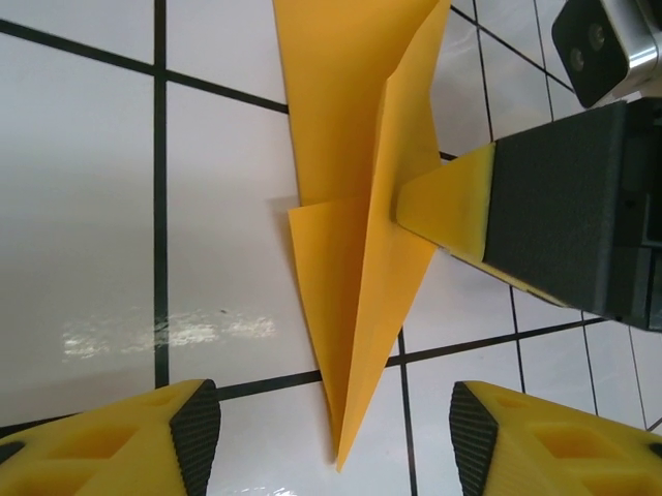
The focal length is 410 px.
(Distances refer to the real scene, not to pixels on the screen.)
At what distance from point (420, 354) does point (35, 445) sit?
0.149 metres

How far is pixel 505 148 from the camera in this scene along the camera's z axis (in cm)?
11.8

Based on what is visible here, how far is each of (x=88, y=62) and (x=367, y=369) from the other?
13.7 cm

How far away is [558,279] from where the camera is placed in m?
0.113

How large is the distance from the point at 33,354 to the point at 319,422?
9.0cm

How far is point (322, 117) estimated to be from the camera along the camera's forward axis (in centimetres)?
16.7

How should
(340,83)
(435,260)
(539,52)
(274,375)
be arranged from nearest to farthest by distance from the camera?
1. (274,375)
2. (340,83)
3. (435,260)
4. (539,52)

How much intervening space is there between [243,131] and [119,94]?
4.0 cm

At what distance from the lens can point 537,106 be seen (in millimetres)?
307

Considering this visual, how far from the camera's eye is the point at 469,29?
257mm

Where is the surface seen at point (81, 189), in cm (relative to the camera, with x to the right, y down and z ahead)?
(-6.7, -1.6, 10.9)

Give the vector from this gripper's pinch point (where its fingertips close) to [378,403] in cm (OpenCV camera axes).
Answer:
(1.8, 2.7, 6.9)

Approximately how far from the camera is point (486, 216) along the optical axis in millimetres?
121

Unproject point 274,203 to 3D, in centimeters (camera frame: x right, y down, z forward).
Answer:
(-2.0, -1.7, 14.7)

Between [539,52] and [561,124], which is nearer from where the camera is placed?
[561,124]

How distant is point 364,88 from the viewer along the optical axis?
0.185 meters

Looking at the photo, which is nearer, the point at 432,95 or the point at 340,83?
the point at 340,83

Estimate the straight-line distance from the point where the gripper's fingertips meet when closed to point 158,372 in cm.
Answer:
5.3

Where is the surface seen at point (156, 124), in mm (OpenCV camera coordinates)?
(-53, -39, 124)

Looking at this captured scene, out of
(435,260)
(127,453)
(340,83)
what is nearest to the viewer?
(127,453)

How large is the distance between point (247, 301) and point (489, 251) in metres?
0.077

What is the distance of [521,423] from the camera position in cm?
7.0

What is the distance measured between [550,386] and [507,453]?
0.224 m

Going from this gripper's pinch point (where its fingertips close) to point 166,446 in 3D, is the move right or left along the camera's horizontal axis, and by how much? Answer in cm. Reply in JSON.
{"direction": "left", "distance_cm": 2.9}

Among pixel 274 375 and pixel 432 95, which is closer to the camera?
pixel 274 375

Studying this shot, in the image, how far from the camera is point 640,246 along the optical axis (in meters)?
0.110

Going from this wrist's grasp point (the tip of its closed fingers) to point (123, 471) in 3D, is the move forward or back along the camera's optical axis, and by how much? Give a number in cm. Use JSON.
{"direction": "back", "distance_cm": 3.6}
